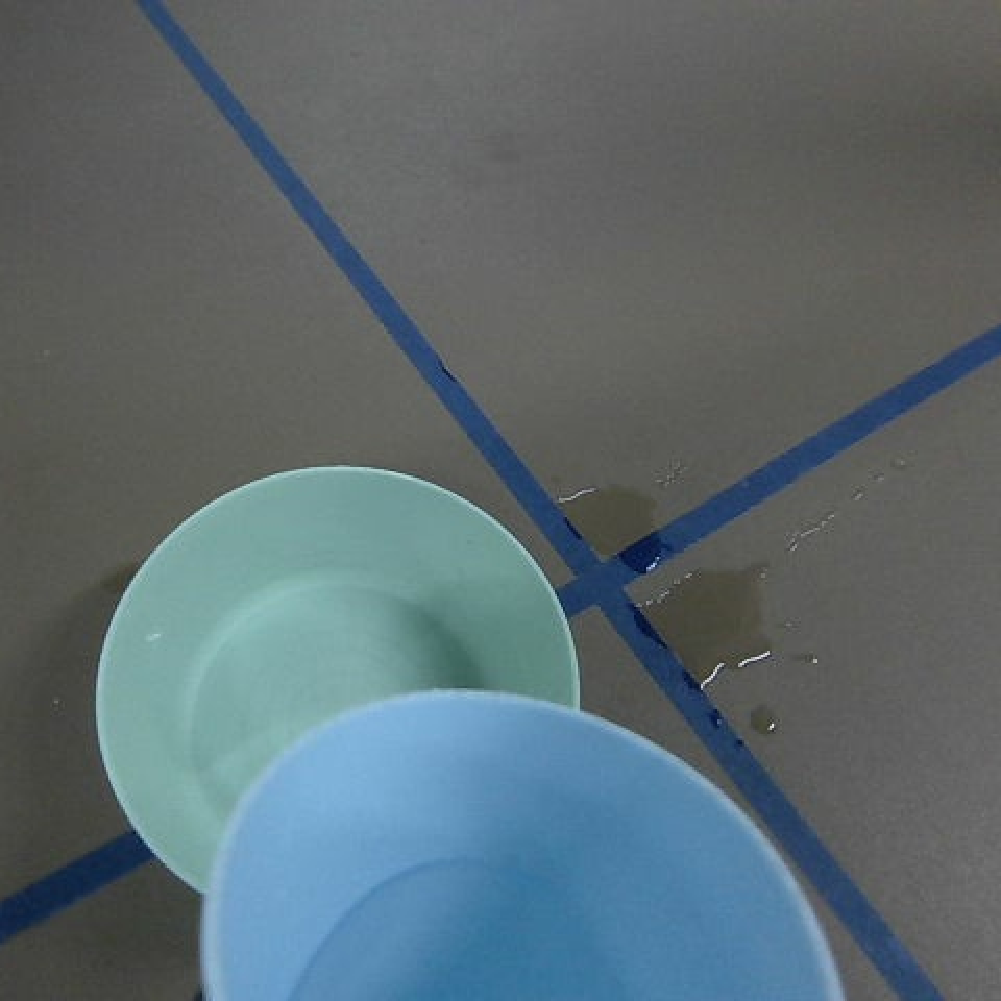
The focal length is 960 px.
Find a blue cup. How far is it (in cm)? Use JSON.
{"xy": [455, 845], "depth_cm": 17.2}
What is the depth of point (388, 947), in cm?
17.1
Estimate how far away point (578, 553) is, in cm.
31.1
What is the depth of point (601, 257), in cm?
37.7
